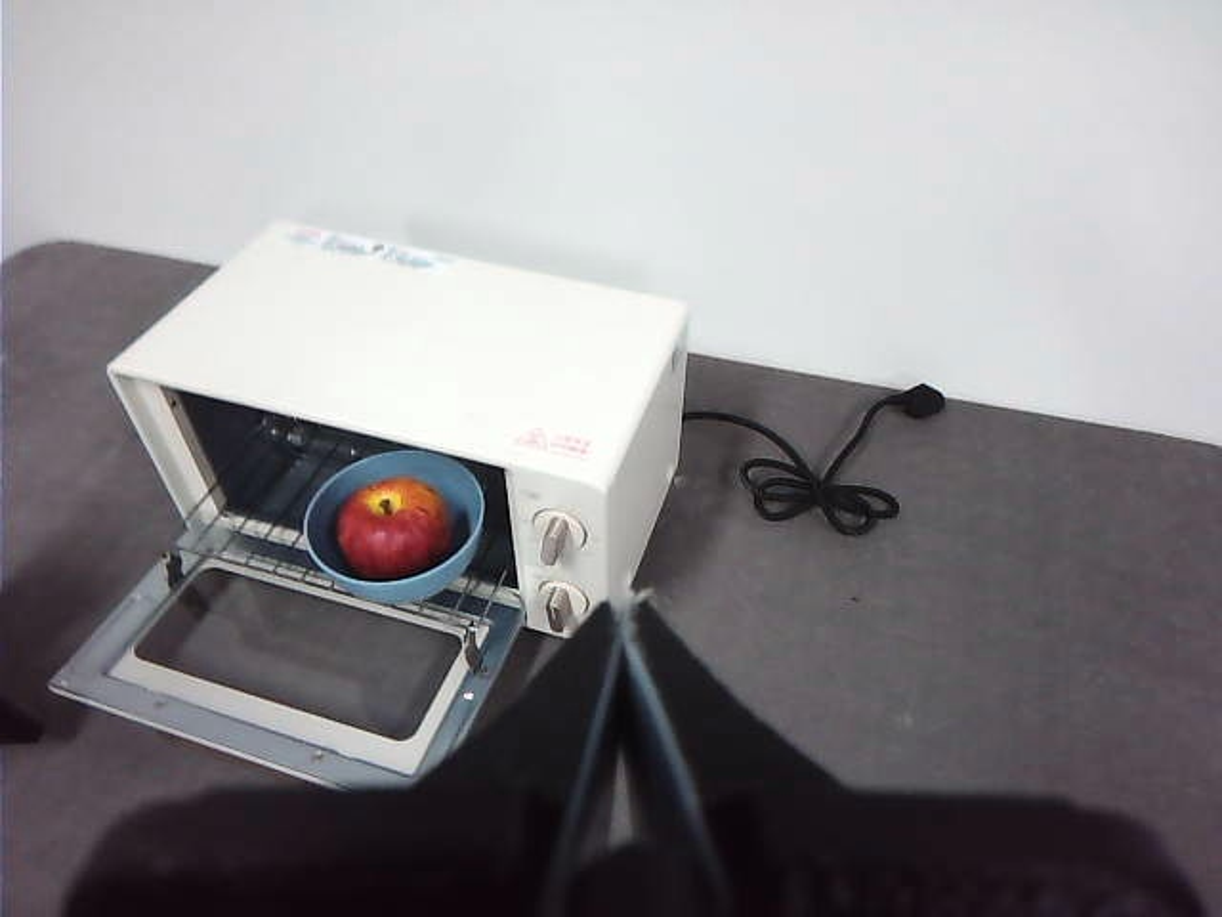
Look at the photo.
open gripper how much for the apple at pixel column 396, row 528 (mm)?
It measures about 74 mm.
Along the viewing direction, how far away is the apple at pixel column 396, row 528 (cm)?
57.0 cm or so.
